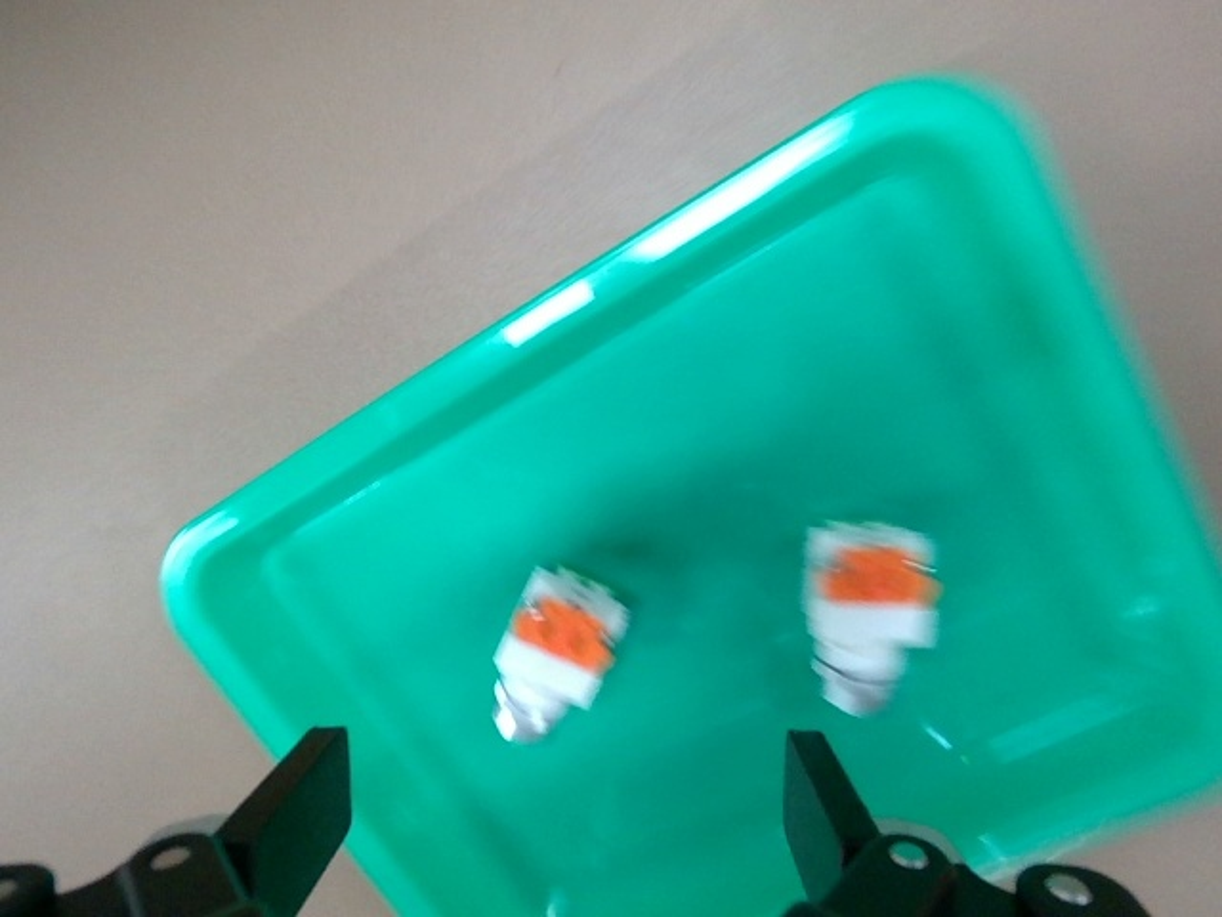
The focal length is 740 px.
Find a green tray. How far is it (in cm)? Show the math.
Position in the image: (863, 333)
Endpoints: (359, 857), (1134, 378)
Apparent span = √((1134 − 359)² + (857 − 378)²) = 911 px
Actual span ≈ 32.7 cm
Depth = focal length × actual span ÷ apparent span = 740 × 32.7 ÷ 911 = 26.6 cm
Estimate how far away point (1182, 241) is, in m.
0.239
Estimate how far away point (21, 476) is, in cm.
29.9
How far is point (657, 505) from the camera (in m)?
0.276
